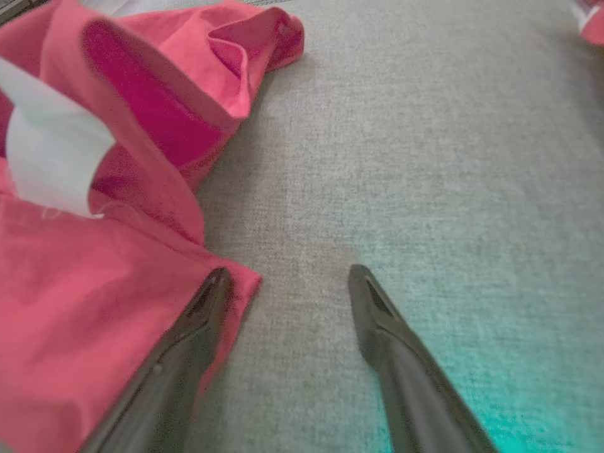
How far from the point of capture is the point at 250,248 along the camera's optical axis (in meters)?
0.106

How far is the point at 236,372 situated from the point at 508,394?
7.0cm

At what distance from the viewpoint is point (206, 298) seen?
0.088m

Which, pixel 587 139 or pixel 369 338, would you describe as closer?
pixel 369 338

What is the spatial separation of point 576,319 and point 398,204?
5.8 cm

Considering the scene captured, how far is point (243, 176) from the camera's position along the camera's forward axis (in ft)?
0.414

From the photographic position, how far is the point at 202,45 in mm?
148

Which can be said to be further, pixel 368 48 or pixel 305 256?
pixel 368 48

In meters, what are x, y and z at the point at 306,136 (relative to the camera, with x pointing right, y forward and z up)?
(0.002, 0.136, 0.038)

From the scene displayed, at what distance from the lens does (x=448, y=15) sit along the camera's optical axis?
0.197m

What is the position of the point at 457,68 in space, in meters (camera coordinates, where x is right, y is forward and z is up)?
(0.074, 0.155, 0.075)

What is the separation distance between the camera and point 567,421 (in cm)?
7.0

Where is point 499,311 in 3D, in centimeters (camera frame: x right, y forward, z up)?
(5.5, 8.6, -2.3)

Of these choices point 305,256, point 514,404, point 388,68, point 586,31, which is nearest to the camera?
point 514,404

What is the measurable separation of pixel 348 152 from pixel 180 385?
0.330 ft

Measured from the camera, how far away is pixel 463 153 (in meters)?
0.121

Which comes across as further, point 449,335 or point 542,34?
point 542,34

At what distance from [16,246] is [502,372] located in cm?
14.3

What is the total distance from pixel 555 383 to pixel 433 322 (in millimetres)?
31

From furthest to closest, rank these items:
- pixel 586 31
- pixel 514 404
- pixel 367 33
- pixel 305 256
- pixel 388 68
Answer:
pixel 367 33
pixel 388 68
pixel 586 31
pixel 305 256
pixel 514 404

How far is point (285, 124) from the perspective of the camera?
143mm

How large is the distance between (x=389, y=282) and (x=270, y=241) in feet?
0.134

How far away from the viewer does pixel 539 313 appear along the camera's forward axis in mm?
85
